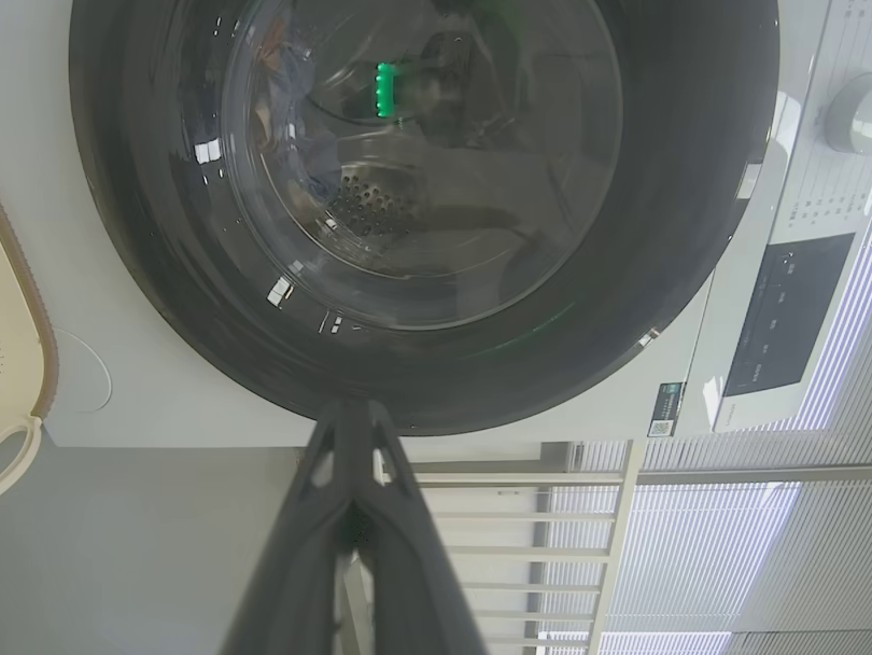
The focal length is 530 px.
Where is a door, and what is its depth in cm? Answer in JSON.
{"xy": [421, 376], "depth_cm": 45.7}
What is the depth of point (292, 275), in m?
0.449
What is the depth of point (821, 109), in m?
0.356
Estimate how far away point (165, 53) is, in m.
0.345
